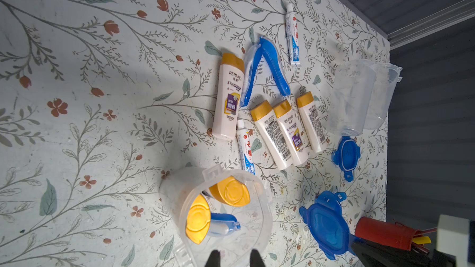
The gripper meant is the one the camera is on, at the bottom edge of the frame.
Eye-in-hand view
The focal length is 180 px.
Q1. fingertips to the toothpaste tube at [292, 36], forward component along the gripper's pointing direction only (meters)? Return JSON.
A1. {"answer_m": 0.342}

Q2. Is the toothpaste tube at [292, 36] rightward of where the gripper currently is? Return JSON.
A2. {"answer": true}

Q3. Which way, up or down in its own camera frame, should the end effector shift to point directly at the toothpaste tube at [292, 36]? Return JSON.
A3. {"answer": "up"}

